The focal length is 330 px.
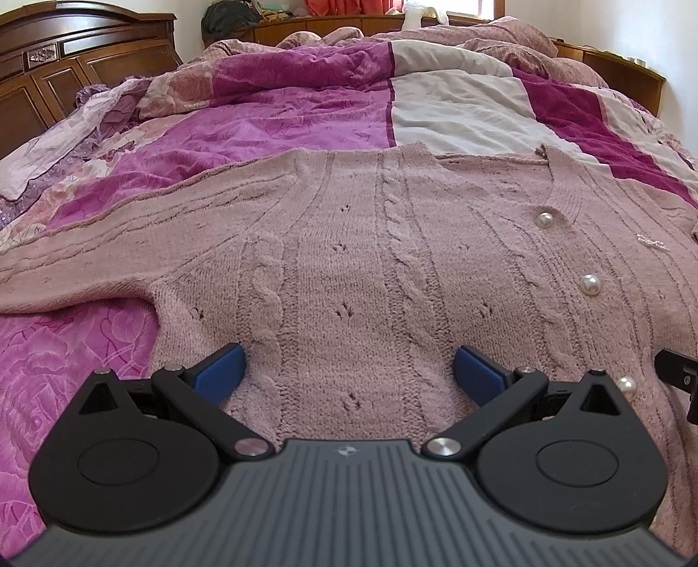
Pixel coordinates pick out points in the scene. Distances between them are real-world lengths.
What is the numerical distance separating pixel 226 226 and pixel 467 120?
0.404 meters

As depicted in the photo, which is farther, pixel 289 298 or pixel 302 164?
pixel 302 164

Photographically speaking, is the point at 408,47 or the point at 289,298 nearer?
the point at 289,298

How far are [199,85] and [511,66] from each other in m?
0.757

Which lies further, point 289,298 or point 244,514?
point 289,298

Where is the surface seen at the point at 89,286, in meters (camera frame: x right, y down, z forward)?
(-0.170, 0.008, 0.164)

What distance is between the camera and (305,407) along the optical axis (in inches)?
4.82

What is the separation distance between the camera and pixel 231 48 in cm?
77.8

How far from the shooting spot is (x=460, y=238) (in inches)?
7.79

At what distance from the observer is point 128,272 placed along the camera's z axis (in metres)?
0.176

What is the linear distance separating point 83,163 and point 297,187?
0.529 meters

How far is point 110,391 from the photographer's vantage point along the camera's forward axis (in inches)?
2.70

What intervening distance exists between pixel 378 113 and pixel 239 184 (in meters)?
0.298

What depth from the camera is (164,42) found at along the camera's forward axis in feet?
4.192

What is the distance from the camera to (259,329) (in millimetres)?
150

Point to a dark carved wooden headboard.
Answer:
(65, 52)

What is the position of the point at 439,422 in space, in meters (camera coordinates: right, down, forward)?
(0.035, 0.058, 0.114)

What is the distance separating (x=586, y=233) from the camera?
0.195 metres
